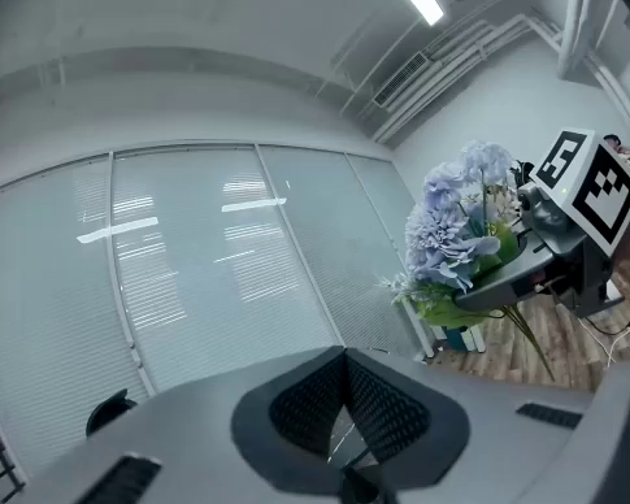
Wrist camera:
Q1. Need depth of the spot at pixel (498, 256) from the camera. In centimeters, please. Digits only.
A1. 14

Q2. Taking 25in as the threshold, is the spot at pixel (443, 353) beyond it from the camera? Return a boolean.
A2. True

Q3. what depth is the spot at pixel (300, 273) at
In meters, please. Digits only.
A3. 1.31

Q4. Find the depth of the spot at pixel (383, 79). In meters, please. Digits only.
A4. 2.31

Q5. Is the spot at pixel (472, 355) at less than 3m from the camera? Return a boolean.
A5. True

